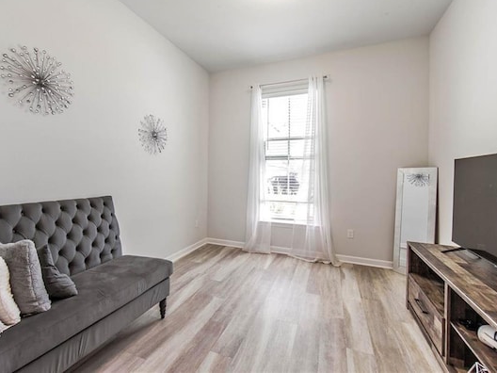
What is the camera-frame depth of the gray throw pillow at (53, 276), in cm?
146.3
